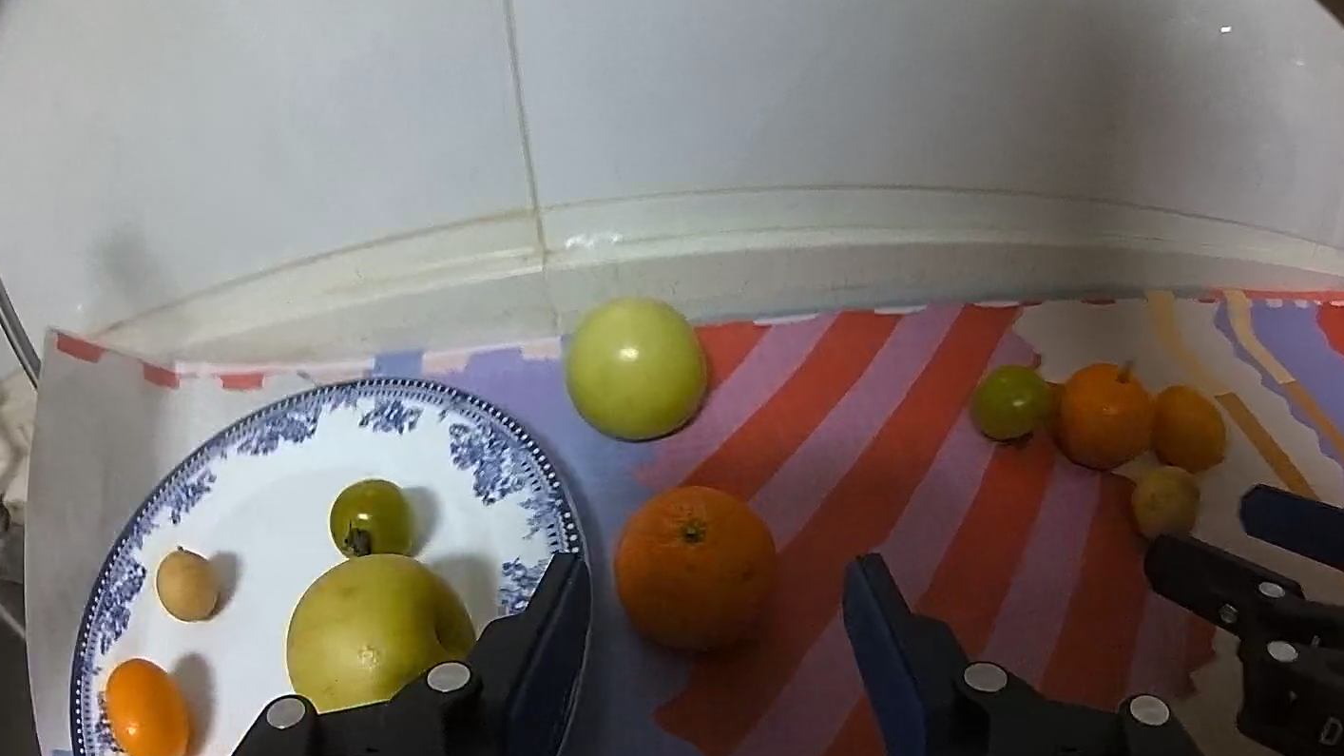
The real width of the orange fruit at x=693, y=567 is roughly 0.039 m.
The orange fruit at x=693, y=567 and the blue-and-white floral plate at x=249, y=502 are 0.183 m apart.
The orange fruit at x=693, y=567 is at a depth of 0.129 m.
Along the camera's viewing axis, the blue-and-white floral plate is 0.173 m out.
